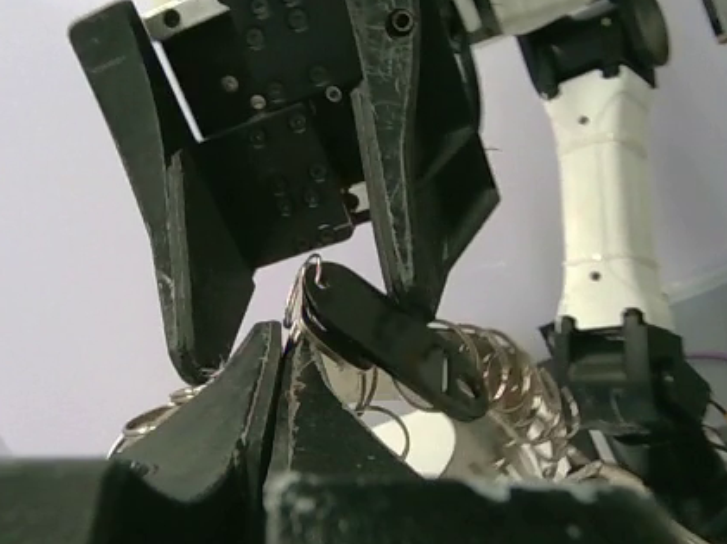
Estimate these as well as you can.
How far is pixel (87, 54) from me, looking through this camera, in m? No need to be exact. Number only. 0.20
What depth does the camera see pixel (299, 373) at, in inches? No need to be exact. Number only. 4
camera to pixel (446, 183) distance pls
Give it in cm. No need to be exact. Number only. 19
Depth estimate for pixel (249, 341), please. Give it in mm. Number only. 132
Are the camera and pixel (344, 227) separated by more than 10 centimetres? yes
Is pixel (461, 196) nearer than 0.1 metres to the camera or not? no
